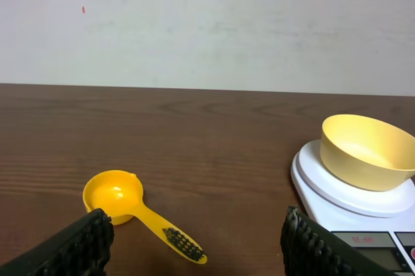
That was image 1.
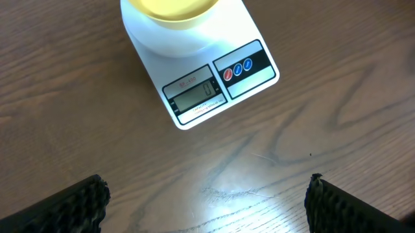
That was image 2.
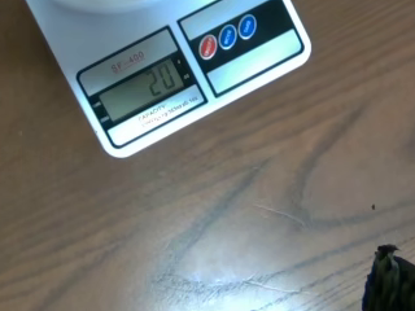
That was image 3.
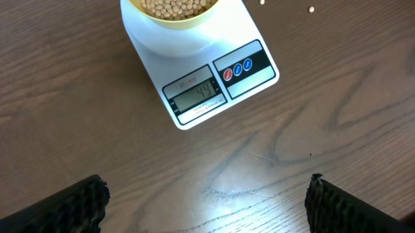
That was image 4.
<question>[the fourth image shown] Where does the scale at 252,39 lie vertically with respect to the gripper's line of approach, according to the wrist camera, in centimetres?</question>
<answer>Up by 4.3 cm.</answer>
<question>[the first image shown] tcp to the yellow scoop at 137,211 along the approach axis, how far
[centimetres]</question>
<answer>Approximately 13.5 cm.</answer>
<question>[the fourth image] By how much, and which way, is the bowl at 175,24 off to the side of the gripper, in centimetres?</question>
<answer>Left by 3.5 cm.</answer>
